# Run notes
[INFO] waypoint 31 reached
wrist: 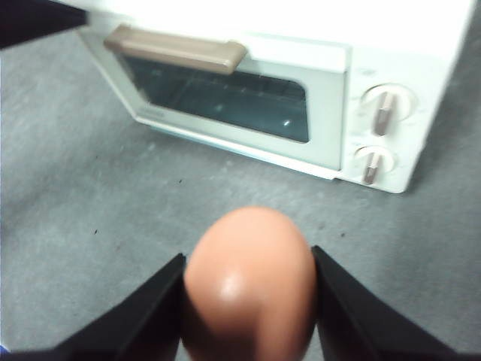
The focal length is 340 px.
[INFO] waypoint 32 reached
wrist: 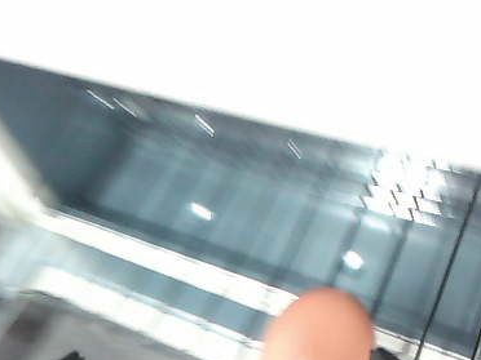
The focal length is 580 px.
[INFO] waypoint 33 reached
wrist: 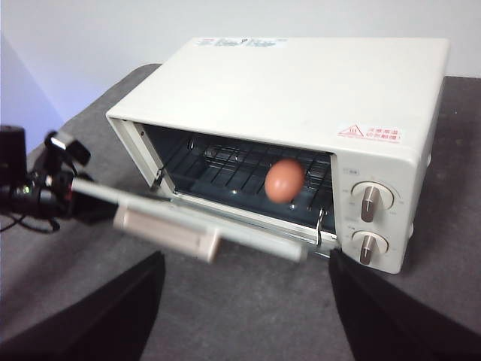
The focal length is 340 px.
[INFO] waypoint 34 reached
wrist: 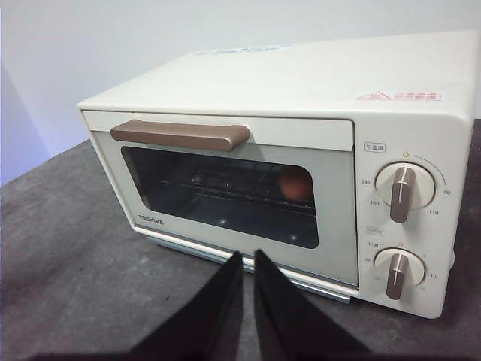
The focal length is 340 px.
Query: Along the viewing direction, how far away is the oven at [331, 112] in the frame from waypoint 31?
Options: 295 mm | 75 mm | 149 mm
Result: 295 mm
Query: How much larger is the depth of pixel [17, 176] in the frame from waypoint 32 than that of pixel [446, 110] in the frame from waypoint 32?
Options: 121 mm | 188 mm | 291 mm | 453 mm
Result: 188 mm
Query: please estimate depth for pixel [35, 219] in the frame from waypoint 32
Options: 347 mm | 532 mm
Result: 347 mm
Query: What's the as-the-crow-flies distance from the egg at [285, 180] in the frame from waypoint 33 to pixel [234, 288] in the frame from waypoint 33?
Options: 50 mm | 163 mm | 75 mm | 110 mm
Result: 163 mm
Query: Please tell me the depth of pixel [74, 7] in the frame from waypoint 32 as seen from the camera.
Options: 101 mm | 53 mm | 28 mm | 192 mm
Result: 192 mm
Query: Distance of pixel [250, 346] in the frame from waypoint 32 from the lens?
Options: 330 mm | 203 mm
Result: 330 mm
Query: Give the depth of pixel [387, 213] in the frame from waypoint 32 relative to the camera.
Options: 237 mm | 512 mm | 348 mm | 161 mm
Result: 348 mm
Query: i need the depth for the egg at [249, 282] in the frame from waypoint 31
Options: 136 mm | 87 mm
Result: 87 mm
